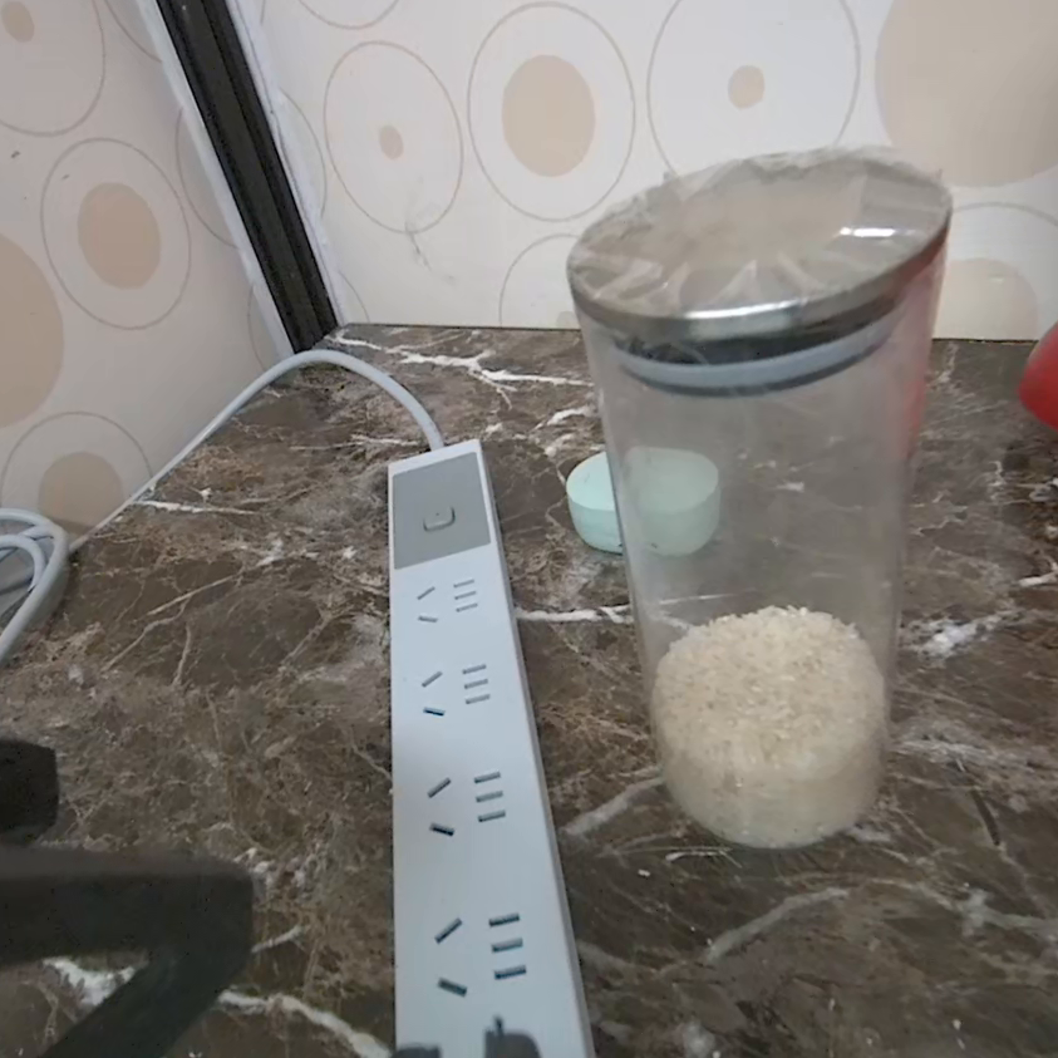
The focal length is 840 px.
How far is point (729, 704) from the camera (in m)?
0.207
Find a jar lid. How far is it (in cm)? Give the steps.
Location: (763, 249)
Opposite edges: (567, 271), (946, 230)
Apparent size = √((946 - 567)² + (271 - 230)²) = 381 px
Actual size ≈ 6.5 cm
Distance from the camera = focal length × actual size / apparent size = 840 × 6.5 / 381 = 14.3 cm
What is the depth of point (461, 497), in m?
0.345
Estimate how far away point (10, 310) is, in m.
0.487
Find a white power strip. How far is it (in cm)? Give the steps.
Location: (480, 897)
Opposite edges: (395, 889), (556, 859)
Apparent size = √((556 - 395)² + (889 - 859)²) = 164 px
Actual size ≈ 4.4 cm
Distance from the camera = focal length × actual size / apparent size = 840 × 4.4 / 164 = 22.5 cm
